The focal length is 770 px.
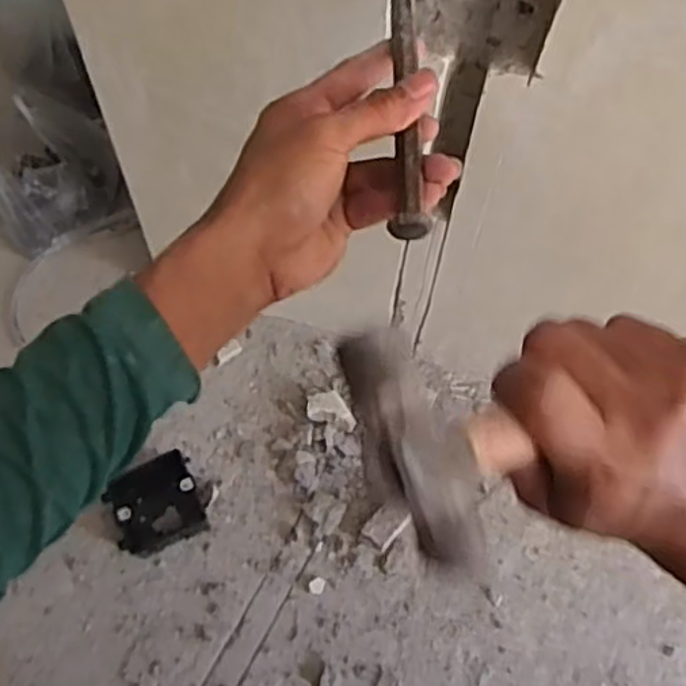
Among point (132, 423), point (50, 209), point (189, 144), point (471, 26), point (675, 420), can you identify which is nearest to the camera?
point (675, 420)

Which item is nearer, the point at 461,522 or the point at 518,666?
the point at 461,522

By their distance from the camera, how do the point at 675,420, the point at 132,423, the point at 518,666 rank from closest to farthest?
the point at 675,420 → the point at 132,423 → the point at 518,666

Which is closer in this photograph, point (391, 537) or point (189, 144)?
point (189, 144)

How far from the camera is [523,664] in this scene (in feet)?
2.296

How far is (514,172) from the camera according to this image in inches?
21.62

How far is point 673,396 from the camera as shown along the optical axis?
1.005 feet

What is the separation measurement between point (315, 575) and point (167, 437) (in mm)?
207

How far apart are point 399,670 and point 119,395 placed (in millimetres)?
454

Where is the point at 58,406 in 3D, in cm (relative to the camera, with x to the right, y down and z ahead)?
(-13.2, 2.9, 35.1)

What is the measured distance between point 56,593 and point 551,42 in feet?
2.036

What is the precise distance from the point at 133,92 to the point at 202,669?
19.56 inches

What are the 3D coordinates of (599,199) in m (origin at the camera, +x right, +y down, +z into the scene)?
(0.176, -0.098, 0.552)

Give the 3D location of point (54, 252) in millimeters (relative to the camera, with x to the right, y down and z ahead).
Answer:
(-332, -104, 870)

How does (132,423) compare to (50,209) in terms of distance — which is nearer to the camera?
(132,423)

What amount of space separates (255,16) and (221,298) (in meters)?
0.216

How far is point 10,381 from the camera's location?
357 mm

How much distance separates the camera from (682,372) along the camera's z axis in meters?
0.313

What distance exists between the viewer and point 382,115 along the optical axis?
1.238 ft

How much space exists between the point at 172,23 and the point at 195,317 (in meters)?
0.253

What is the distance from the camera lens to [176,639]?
0.692 metres

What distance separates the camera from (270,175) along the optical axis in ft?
1.193

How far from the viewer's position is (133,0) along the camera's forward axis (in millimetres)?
506
